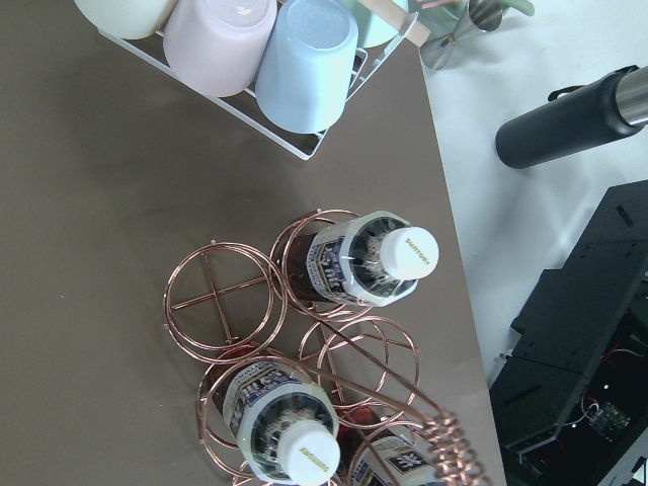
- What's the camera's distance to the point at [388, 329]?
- Maybe 49.6 cm.
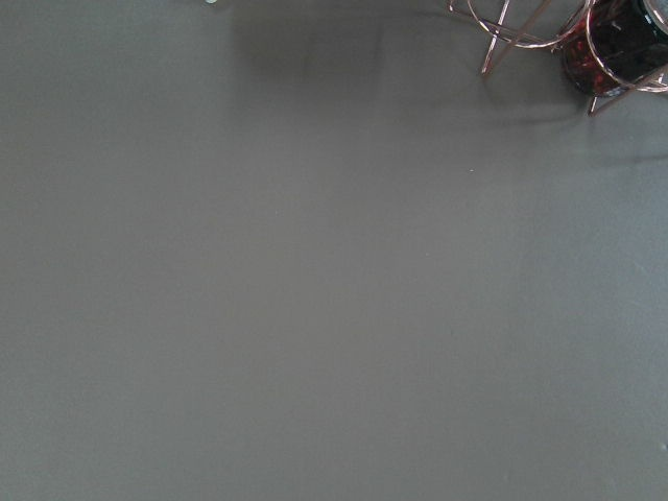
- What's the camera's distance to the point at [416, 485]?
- Maybe 36.3 cm.
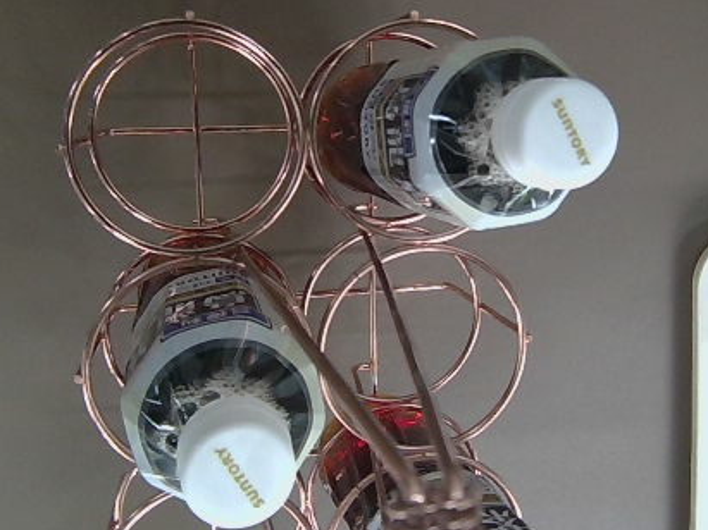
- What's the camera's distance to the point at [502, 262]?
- Maybe 47.7 cm.
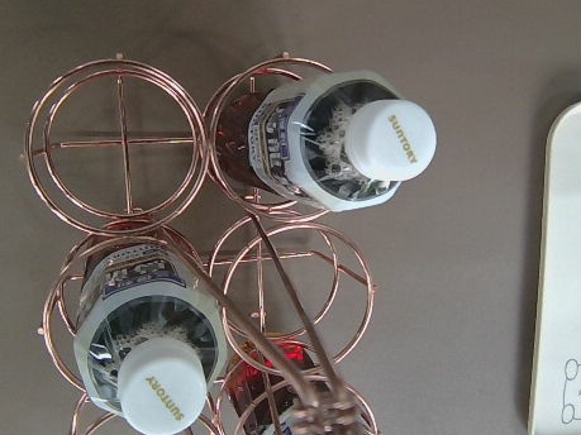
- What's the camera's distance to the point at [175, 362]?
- Maybe 21.9 cm.
